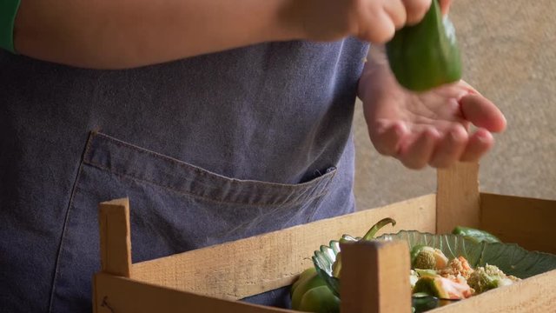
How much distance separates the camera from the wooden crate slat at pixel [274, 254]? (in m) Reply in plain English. Looks like 1.45 m.
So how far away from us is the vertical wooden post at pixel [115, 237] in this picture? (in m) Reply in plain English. Depth: 1.27 m.
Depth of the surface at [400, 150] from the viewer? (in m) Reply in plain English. It's about 1.35 m away.
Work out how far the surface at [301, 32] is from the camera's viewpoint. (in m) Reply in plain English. Roughly 1.23 m from the viewpoint.
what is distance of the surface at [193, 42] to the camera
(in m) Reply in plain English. Its depth is about 1.23 m.
